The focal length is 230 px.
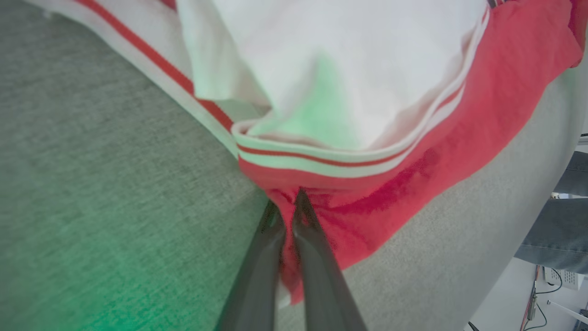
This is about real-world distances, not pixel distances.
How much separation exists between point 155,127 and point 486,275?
0.870 ft

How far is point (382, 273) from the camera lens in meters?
0.130

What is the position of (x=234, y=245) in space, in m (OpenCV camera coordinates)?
(-0.024, 0.037, 0.093)

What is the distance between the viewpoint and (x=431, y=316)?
156 millimetres

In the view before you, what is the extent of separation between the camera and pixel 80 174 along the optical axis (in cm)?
7.4

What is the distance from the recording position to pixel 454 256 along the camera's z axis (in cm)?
16.0

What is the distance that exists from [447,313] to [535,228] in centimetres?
16.0

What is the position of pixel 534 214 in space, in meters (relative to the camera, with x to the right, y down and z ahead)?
(0.247, 0.059, 0.218)

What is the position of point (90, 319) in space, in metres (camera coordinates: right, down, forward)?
(-0.073, 0.059, 0.076)

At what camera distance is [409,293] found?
142mm

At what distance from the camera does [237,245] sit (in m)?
0.094

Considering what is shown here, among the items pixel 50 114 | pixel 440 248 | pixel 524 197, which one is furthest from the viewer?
pixel 524 197

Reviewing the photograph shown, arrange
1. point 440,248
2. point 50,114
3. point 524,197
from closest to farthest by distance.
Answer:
point 50,114
point 440,248
point 524,197

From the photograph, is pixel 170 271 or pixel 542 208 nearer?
pixel 170 271

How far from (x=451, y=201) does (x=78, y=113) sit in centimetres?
20.5

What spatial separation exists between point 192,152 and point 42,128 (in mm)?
48

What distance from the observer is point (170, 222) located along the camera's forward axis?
3.32 inches

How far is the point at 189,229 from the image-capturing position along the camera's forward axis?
0.285 ft

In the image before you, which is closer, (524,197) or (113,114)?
(113,114)

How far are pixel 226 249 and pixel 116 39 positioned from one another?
0.287ft

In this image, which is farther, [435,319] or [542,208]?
[542,208]

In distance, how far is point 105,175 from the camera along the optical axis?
0.252 ft

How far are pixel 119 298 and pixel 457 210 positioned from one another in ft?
0.649
